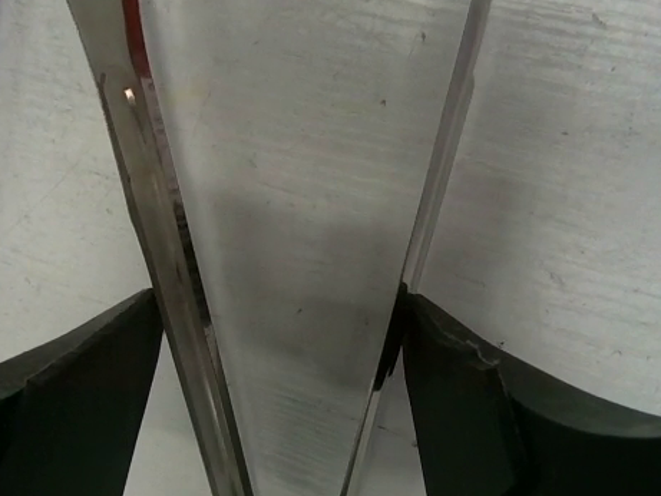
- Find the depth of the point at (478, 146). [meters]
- 0.139 meters.
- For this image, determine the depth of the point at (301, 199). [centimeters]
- 15.2 centimeters.
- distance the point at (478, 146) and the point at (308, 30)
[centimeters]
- 5.0 centimeters.
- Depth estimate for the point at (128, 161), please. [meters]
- 0.155 meters.
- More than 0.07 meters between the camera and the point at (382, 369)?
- Yes.
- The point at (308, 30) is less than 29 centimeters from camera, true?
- Yes.
